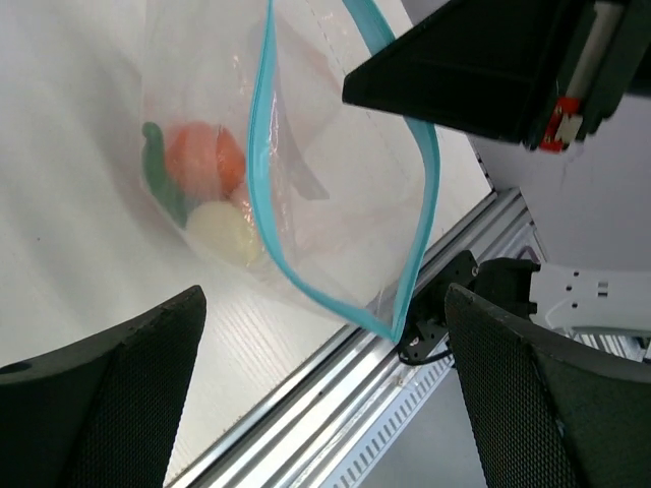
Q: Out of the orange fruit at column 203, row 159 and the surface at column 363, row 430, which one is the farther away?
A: The surface at column 363, row 430
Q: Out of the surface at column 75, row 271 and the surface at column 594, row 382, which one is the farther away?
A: The surface at column 75, row 271
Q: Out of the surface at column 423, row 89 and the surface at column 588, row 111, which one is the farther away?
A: The surface at column 423, row 89
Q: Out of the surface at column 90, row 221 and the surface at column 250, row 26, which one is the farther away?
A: The surface at column 250, row 26
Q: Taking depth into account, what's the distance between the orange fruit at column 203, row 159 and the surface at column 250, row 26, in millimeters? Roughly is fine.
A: 180 millimetres
